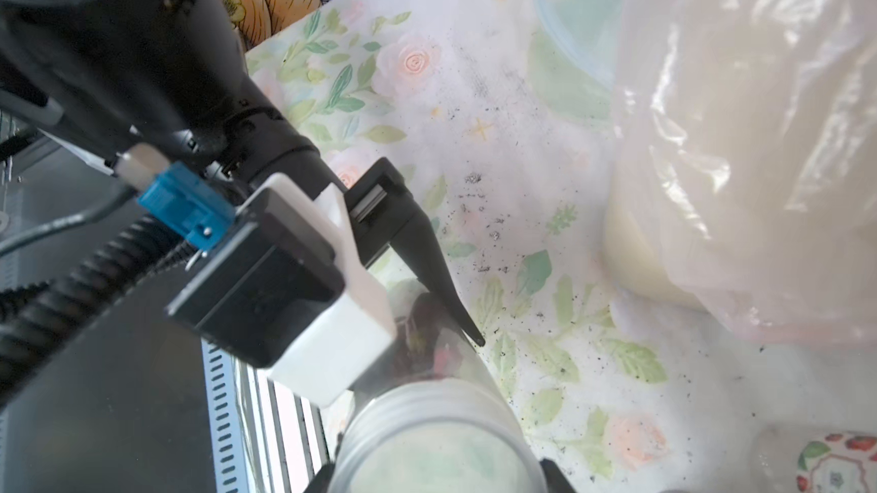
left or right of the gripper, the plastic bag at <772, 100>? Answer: Pretty sure it's right.
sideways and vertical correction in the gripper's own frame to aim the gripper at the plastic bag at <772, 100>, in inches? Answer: It's 3.4 inches to the right and 3.5 inches up in the gripper's frame.
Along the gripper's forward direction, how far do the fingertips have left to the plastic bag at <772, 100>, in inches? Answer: Around 1.4 inches to go.
